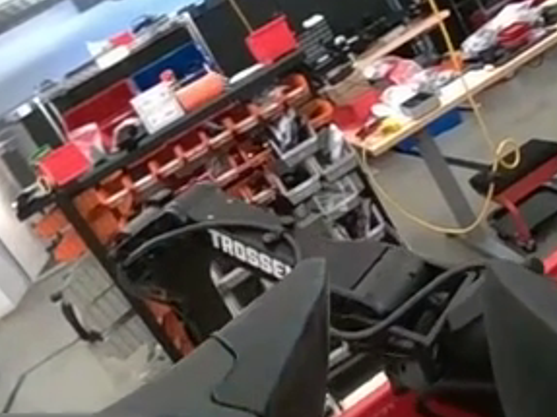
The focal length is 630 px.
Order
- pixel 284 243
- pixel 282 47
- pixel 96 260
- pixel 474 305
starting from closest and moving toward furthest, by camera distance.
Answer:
pixel 474 305
pixel 284 243
pixel 282 47
pixel 96 260

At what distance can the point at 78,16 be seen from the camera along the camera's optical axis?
5.13 metres

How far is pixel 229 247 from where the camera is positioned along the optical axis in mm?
519

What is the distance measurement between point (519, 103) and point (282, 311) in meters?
4.31

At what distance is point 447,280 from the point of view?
0.44 m

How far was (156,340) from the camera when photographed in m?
2.71

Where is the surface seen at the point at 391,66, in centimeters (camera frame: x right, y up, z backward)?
(49.7, 62.2, -270.0)

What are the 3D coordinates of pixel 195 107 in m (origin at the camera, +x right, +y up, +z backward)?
(-0.282, 0.351, -2.202)

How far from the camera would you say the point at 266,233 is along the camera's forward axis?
1.700 feet

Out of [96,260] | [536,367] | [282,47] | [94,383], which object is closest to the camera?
[536,367]

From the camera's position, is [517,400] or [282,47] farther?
[282,47]

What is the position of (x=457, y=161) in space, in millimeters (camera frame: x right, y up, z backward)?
(1105, 288, -3784)

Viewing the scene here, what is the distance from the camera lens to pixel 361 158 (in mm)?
2328

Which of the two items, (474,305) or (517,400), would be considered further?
(474,305)

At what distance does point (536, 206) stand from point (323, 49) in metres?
2.13

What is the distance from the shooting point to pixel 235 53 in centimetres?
467.2

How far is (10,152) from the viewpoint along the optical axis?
5.21 meters

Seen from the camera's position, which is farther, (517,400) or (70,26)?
(70,26)

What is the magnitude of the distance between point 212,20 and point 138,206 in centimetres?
271.4

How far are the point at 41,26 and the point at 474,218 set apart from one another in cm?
392.9

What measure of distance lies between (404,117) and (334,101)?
1.186 feet

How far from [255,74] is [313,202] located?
0.50 meters

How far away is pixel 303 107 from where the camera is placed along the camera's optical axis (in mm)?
2280
